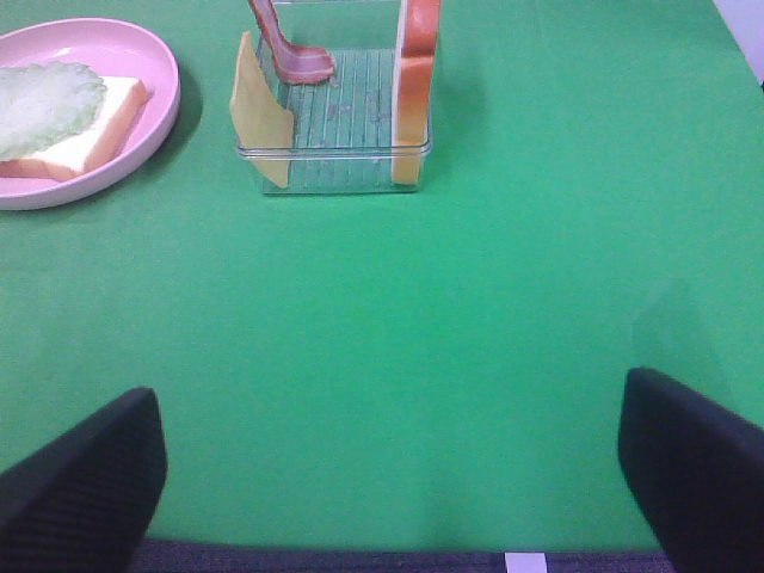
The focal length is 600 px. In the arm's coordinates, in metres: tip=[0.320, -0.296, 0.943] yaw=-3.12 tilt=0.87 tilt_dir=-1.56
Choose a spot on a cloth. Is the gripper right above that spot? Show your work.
Cloth: at (476, 299)
Spot straight below the gripper: (368, 528)
Error right in the picture ≈ 0.067 m
Error up in the picture ≈ 0.132 m
Picture right, in the arm's axes = (cos(yaw), sin(yaw)) = (cos(-3.12), sin(-3.12)) = (-1.000, -0.022)
Picture up, in the arm's axes = (-sin(yaw), cos(yaw)) = (0.022, -1.000)
Move = error right × picture right + error up × picture up = 0.067 × (-1.000, -0.022) + 0.132 × (0.022, -1.000) = (-0.064, -0.133) m
New position = tip + move = (0.320, -0.296) + (-0.064, -0.133) = (0.256, -0.429) m
Distance to move = √((-0.064)² + (-0.133)²) = 0.148 m
Lined up (within 0.02 m)? 0.148 ≥ 0.02, so no
